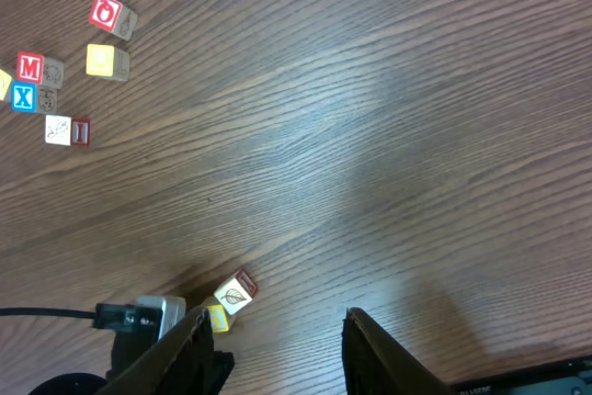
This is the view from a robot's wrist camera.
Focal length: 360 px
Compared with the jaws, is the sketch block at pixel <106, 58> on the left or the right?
Going by the photo, left.
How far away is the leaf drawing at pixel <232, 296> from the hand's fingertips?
Close to 28.5 centimeters.
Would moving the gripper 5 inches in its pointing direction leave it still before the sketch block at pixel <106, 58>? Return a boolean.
true
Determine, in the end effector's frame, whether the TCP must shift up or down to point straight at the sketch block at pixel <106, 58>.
It's up in the gripper's frame.
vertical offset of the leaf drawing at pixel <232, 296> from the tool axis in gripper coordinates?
Move 17.6 centimeters down.
